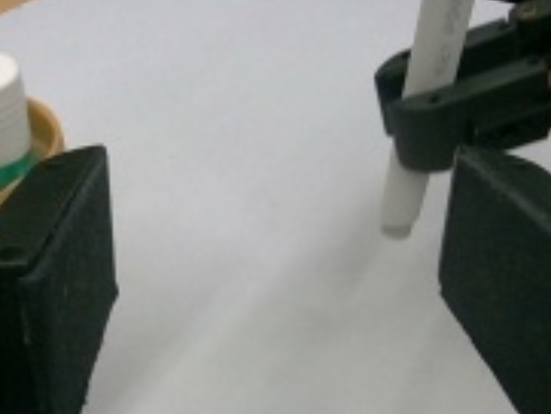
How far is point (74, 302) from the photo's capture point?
8.7 cm

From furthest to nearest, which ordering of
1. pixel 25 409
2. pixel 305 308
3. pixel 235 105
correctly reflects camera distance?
pixel 235 105, pixel 305 308, pixel 25 409

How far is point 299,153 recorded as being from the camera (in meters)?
0.336

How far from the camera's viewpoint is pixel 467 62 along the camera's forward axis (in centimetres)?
19.7

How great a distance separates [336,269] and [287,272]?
0.80 inches

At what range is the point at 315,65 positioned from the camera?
1.322ft

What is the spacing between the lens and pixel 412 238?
0.956 feet

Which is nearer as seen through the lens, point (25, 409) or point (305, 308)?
point (25, 409)

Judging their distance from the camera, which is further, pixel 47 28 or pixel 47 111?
pixel 47 28

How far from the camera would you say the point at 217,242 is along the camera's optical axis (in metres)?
0.285

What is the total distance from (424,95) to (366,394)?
108 millimetres

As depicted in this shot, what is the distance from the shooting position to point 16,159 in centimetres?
19.2

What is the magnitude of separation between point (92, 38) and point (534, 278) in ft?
1.266

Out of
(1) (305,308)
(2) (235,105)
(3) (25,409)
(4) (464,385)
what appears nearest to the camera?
(3) (25,409)

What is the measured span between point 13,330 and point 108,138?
27.6cm

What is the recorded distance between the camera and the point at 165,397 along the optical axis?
0.226 metres

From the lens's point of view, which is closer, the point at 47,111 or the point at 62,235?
the point at 62,235

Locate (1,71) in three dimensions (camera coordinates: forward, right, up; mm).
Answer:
(183, -77, 38)

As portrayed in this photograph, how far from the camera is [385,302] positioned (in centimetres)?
26.3

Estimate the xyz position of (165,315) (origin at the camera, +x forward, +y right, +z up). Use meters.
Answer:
(0.253, -0.043, -0.042)

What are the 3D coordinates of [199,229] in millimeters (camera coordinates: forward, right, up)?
(290, -34, -10)

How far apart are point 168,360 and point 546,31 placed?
0.163 m
